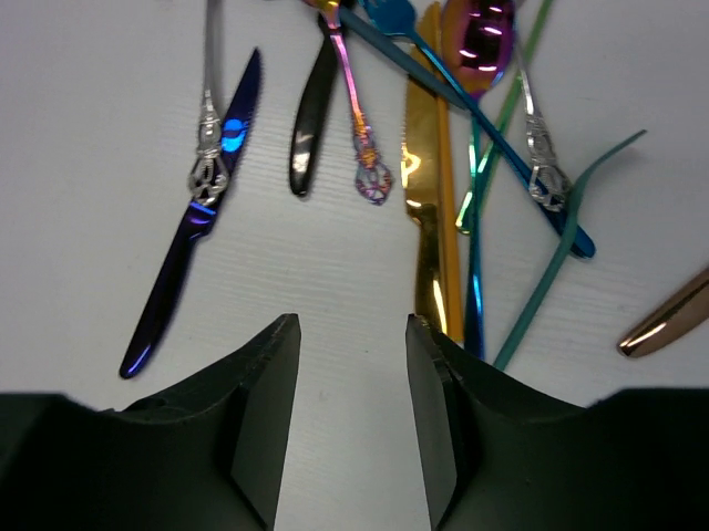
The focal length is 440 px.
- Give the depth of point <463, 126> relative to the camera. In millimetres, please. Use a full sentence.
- Point <463, 126> appears at a camera distance of 234 mm.
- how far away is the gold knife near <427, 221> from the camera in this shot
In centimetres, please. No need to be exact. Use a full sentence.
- The estimated depth of the gold knife near <427, 221> from the camera is 23 cm.
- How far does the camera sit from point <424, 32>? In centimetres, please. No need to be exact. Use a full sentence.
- The depth of point <424, 32> is 24 cm.
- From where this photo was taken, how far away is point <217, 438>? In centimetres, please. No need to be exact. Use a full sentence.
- The z-distance from the camera to point <217, 438> is 7 cm.
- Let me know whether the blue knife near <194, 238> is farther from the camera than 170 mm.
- Yes.
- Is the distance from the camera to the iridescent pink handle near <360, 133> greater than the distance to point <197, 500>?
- Yes.
